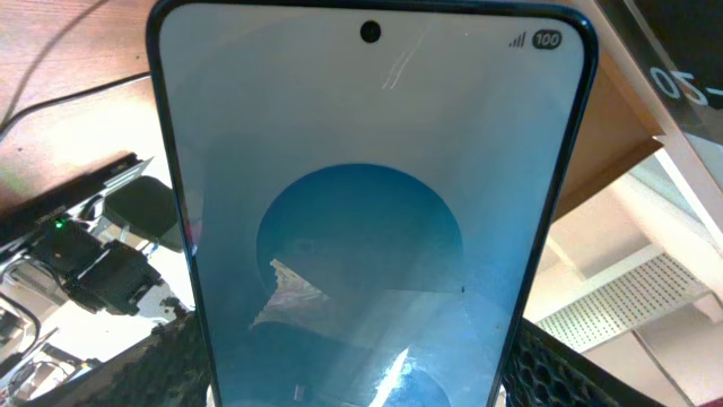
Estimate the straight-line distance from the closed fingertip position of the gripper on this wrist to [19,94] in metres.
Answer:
0.338

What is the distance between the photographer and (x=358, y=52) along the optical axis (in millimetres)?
64

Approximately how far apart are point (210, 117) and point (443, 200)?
1.90 inches

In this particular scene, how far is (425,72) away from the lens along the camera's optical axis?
65 millimetres

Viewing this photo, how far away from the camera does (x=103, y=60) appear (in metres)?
0.332

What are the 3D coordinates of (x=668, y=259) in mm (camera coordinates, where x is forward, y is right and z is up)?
(2183, 1841, -334)

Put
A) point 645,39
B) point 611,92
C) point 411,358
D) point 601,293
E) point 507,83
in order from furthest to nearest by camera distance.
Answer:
point 601,293 → point 611,92 → point 645,39 → point 411,358 → point 507,83

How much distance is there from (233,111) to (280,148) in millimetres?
11

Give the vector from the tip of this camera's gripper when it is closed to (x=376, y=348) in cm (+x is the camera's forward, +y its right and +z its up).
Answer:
(-0.5, 0.5, -0.2)

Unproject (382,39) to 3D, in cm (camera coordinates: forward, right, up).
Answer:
(6.3, 0.3, 2.8)

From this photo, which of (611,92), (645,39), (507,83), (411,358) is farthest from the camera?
(611,92)

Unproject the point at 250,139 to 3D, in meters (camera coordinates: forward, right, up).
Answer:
(0.071, -0.022, 0.012)

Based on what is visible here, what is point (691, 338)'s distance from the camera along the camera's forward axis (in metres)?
1.938

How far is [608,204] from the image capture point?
2.222m

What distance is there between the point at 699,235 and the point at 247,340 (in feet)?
6.945

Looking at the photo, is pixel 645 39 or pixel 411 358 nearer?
pixel 411 358

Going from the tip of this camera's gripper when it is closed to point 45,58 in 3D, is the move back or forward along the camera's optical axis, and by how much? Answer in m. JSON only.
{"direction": "forward", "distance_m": 0.174}

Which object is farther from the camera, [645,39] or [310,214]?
[645,39]

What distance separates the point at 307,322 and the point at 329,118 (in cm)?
4.9

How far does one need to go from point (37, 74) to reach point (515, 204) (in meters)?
0.357

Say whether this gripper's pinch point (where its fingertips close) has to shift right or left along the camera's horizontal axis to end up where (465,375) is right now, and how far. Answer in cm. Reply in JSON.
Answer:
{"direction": "right", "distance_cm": 2.7}

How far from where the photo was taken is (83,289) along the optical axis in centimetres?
46.1

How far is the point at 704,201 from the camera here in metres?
0.999

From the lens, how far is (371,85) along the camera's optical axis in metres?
0.067

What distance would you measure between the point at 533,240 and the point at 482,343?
1.15 inches

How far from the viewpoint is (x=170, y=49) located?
0.211ft

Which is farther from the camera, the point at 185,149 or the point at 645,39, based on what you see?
the point at 645,39
